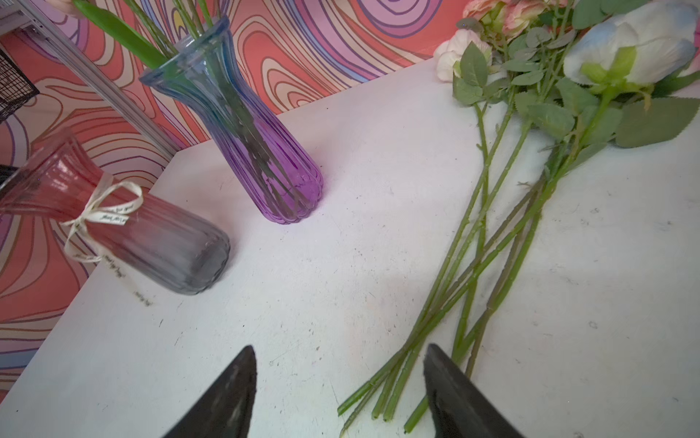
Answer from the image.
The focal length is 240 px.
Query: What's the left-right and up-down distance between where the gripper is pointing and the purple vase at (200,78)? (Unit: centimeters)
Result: Just 11.8 cm to the left and 9.4 cm up.
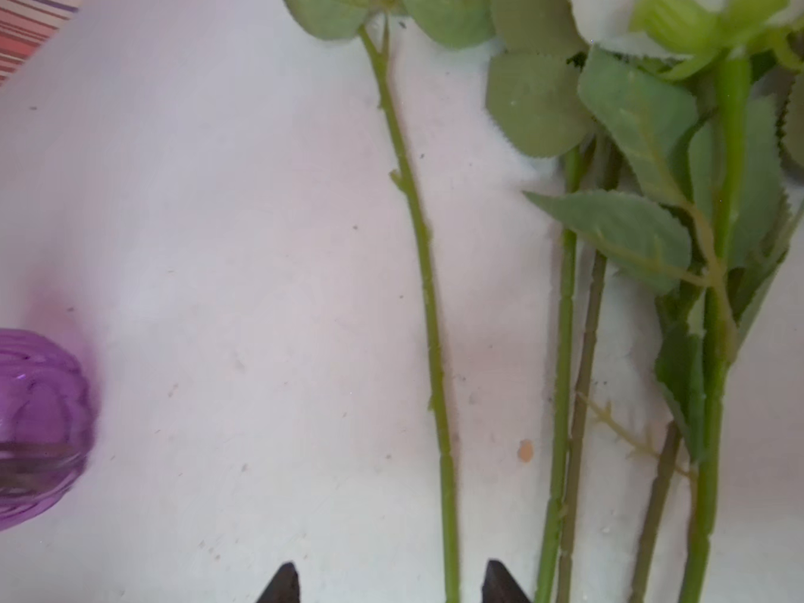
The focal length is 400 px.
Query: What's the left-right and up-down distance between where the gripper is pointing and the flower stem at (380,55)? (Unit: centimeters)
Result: Just 0.2 cm to the right and 12.2 cm up.
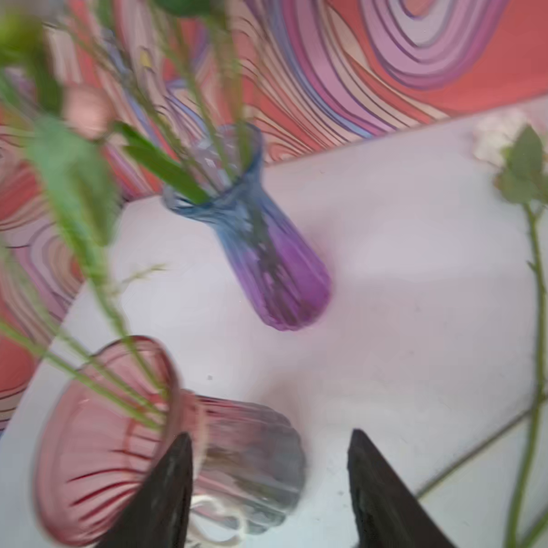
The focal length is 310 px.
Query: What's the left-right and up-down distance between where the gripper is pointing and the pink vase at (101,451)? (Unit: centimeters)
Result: Just 10.2 cm to the left and 9.5 cm down.
